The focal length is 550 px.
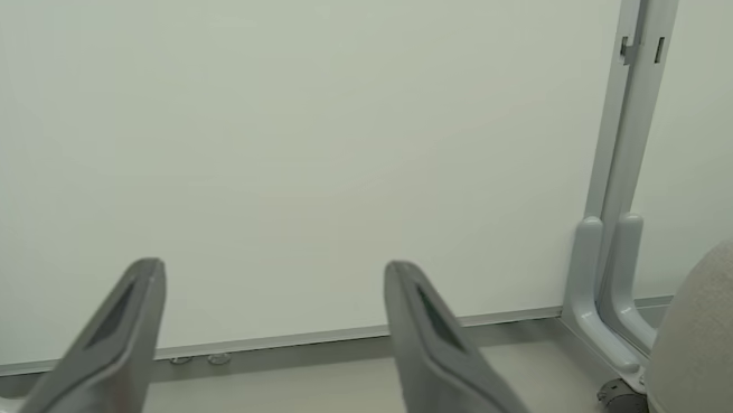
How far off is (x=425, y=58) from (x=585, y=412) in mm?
550

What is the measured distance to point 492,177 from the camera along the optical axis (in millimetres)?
842

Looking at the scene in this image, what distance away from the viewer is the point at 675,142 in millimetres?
899

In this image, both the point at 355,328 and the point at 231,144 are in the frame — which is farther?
the point at 355,328

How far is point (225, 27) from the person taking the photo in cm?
67.0

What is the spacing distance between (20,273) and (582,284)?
0.859 m

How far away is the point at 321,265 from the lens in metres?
0.821

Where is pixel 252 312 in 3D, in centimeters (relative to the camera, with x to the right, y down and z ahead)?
(-17.3, 16.4, 81.8)

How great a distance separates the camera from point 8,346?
0.728m

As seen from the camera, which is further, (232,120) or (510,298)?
(510,298)

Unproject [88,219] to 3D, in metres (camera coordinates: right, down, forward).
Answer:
(-0.379, 0.016, 0.699)

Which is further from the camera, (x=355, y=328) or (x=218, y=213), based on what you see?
(x=355, y=328)

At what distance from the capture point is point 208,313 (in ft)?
2.618

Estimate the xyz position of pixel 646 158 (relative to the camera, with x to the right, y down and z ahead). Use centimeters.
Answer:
(40.7, -6.8, 89.8)

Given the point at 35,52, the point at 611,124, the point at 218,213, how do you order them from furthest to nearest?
the point at 611,124 > the point at 218,213 > the point at 35,52

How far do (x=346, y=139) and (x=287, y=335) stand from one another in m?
0.321

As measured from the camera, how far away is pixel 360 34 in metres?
0.720

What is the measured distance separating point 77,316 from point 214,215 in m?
0.261

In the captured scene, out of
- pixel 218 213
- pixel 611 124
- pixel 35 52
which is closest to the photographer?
pixel 35 52

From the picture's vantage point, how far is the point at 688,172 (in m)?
0.925

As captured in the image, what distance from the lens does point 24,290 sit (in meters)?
0.705

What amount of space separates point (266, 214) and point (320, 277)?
13.3 cm

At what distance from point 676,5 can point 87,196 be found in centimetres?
83.0
